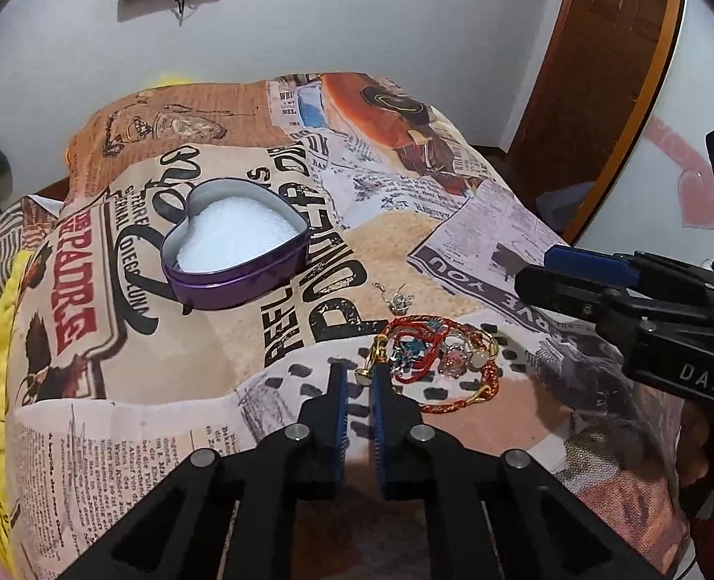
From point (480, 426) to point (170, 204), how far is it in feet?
0.90

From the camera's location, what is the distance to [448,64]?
1.30 meters

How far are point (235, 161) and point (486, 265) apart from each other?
10.90 inches

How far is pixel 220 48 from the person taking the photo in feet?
2.78

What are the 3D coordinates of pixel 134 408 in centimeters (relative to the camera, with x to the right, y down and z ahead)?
(-11.4, 6.0, 11.8)

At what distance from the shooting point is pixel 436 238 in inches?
9.54

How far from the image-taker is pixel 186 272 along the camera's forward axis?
0.17 m

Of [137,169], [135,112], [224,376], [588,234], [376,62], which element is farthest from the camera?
[376,62]

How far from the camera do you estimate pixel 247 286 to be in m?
0.18

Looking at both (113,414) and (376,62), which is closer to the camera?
(113,414)

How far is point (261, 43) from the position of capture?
2.989 feet

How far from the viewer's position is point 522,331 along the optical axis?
6.66 inches

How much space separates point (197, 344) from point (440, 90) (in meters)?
1.81

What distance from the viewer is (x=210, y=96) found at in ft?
1.62

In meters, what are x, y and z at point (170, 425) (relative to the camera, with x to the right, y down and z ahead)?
(-0.091, 0.066, 0.119)

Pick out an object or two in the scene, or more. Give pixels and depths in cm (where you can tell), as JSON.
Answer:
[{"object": "brown door", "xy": [596, 74]}, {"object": "purple heart-shaped tin", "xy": [244, 280], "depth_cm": 17.8}, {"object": "small silver earring", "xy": [398, 299], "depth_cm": 17.3}, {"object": "newspaper-print bedspread", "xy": [170, 353], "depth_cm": 15.2}]

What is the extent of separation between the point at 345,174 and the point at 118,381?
0.937ft

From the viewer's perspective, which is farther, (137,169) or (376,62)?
(376,62)
